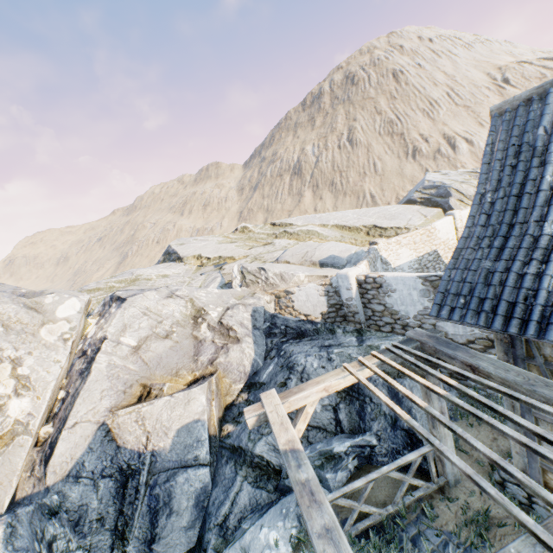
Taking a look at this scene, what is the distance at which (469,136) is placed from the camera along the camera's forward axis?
47500mm

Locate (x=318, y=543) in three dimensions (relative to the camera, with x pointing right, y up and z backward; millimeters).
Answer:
(332, -2115, -2193)

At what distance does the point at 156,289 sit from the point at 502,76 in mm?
79585

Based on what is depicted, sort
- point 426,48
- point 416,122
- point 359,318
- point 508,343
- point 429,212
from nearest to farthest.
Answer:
point 508,343 < point 359,318 < point 429,212 < point 416,122 < point 426,48

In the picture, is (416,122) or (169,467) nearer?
(169,467)

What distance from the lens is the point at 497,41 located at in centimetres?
6900

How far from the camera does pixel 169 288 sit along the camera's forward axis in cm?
1005

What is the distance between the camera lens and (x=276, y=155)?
3130 inches

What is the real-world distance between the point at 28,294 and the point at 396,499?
1105 centimetres

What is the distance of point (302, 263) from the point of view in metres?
14.4

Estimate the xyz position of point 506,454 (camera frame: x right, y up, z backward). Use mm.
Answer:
(4174, -3218, -5012)

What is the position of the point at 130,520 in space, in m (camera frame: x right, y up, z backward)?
(-3.05, -5.12, -5.80)

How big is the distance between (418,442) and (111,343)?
819 centimetres

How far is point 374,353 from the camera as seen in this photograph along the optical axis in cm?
458

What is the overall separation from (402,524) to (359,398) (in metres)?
2.41

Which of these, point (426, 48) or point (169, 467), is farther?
point (426, 48)

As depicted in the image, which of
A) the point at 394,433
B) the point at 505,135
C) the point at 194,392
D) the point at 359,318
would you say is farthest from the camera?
the point at 359,318

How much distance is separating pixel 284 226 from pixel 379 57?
253 feet

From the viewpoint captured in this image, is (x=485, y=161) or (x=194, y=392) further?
(x=194, y=392)

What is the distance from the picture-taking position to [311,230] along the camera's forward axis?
66.5 ft

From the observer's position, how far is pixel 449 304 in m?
4.32

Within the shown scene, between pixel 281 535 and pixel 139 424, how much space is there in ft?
13.0

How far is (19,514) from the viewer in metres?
4.62
